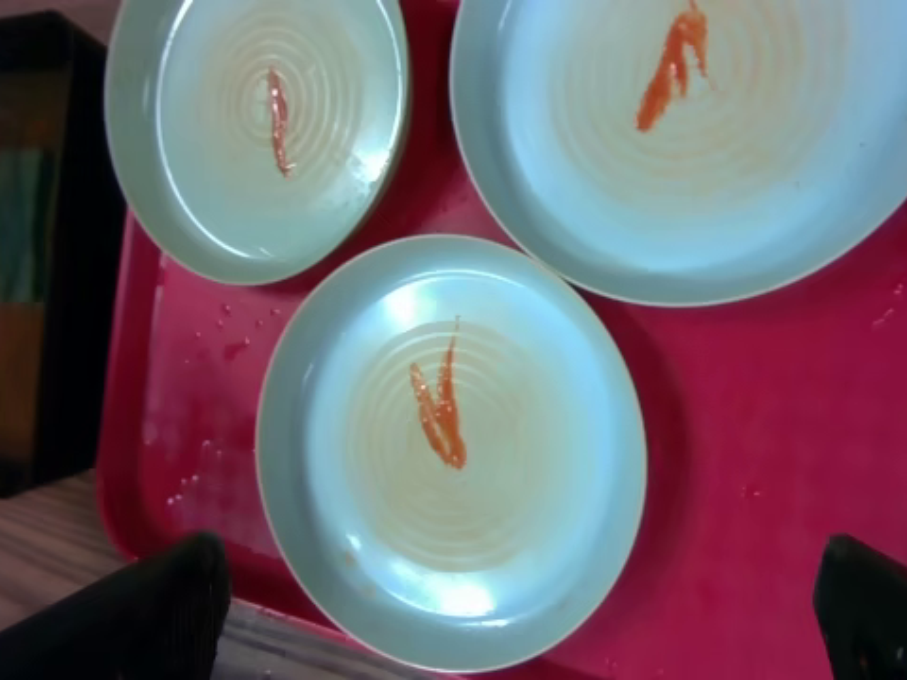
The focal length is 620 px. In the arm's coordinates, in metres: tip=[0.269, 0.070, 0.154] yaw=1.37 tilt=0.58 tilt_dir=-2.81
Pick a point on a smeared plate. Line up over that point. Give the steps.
Smeared plate: pixel (248, 223)
Where the gripper would land: (645, 452)
Gap right in the image ≈ -0.204 m
Gap up in the image ≈ 0.108 m
Image right, in the arm's axes = (cos(yaw), sin(yaw)) = (cos(1.37), sin(1.37)) = (0.199, 0.980)
Image up, in the arm's axes = (-sin(yaw), cos(yaw)) = (-0.980, 0.199)
Move = gap right * image right + gap up * image up = -0.204 * (0.199, 0.980) + 0.108 * (-0.980, 0.199) = (-0.146, -0.178) m
Target = tip + move = (0.269, 0.070) + (-0.146, -0.178) = (0.123, -0.108) m
Distance to move = sqrt((-0.146)^2 + (-0.178)^2) = 0.230 m
Lined up to begin with (within 0.02 m)? 0.230 >= 0.02, so no
